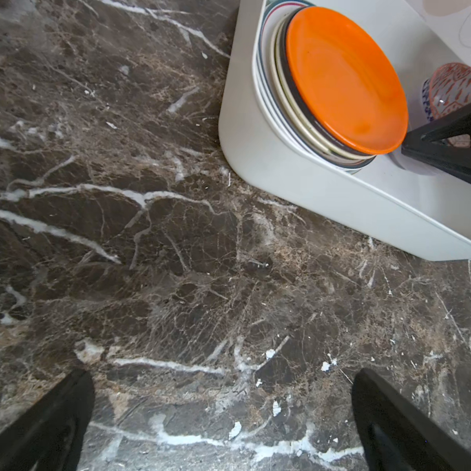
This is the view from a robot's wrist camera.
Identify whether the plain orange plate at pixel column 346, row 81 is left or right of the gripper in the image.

right

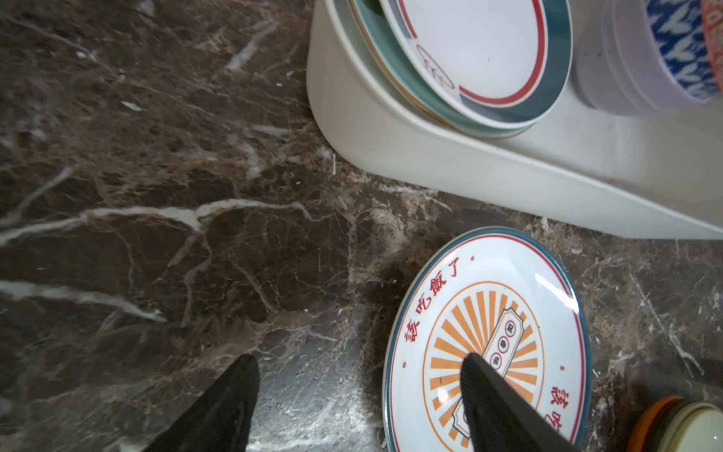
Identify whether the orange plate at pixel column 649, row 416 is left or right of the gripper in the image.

right

